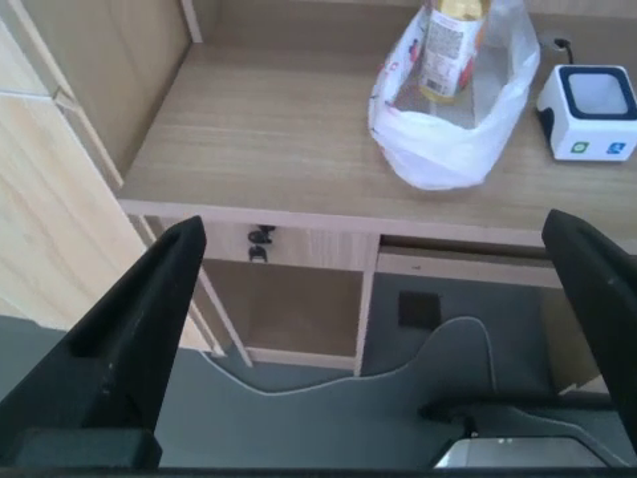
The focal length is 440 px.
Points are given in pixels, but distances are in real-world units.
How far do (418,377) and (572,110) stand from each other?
30.76 inches

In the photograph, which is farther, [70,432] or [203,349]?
[203,349]

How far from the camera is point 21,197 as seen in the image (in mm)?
646

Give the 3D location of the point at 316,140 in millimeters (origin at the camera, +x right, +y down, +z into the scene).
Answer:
(-4, -131, 591)

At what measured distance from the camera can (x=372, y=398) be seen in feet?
3.591

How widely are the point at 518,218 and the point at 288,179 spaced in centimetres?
27.9

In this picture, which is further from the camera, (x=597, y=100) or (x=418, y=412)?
(x=418, y=412)

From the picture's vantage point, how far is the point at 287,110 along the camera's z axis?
0.626 meters

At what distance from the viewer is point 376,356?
1.154m

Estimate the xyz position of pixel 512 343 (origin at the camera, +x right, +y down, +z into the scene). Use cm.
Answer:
(52.0, 28.1, 116.4)

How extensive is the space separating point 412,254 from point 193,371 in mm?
782

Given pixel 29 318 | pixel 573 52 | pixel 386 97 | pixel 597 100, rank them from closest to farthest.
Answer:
pixel 386 97 → pixel 597 100 → pixel 573 52 → pixel 29 318

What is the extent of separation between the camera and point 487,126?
46.2cm

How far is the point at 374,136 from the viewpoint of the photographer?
52.7 centimetres

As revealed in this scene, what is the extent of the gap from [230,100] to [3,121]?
0.274m

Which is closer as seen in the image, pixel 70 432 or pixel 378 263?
pixel 70 432

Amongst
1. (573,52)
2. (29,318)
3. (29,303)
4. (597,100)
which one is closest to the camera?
(597,100)

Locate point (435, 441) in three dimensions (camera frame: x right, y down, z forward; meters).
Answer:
(0.282, 0.490, 1.048)

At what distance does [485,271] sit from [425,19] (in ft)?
1.136

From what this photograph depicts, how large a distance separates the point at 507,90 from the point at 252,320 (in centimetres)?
76.9

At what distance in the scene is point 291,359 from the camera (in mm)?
1102

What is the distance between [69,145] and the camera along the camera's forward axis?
53.6 cm

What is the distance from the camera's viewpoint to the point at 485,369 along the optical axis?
1.125 metres
